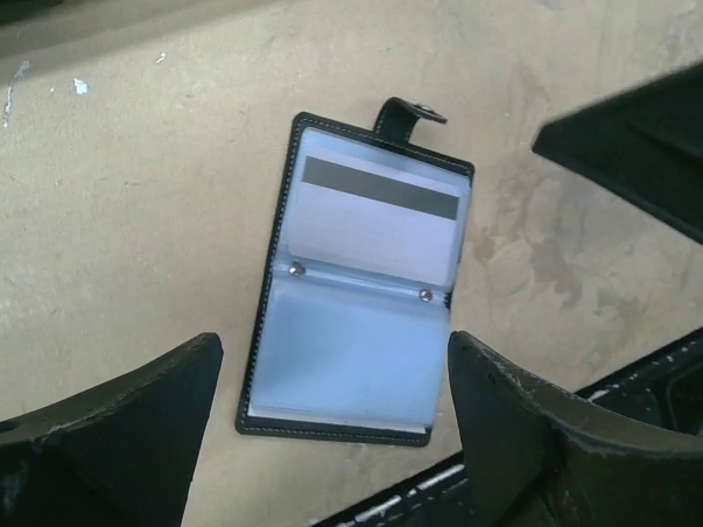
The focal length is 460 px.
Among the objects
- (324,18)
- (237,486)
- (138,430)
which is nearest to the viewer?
(138,430)

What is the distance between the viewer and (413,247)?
235 mm

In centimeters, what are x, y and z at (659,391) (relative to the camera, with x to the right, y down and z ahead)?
(20.5, 8.5, 29.6)

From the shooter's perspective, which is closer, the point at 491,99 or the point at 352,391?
the point at 352,391

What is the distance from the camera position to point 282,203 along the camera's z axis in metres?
0.221

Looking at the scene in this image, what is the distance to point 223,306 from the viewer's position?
0.706 feet

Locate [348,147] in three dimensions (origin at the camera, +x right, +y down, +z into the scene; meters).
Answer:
(-0.002, -0.058, 0.228)

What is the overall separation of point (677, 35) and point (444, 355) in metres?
0.290

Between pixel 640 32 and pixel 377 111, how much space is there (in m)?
0.211

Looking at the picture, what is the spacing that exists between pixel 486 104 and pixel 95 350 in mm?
242

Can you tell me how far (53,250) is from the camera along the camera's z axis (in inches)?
7.63

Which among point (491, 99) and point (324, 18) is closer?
point (324, 18)

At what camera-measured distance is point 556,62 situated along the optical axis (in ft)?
0.929

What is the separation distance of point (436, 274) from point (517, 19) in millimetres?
169

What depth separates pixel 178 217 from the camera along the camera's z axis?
8.28 inches

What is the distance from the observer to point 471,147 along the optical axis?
0.857 ft

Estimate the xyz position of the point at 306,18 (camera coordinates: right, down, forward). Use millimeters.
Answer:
(-23, -126, 233)

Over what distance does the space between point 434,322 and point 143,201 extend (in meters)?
0.154

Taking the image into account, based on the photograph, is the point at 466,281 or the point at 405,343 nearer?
the point at 405,343

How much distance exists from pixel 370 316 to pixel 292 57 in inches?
5.38

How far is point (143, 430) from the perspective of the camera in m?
0.092

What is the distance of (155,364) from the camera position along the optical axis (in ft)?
0.362

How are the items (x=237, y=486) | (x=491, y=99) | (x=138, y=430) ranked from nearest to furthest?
(x=138, y=430) → (x=237, y=486) → (x=491, y=99)
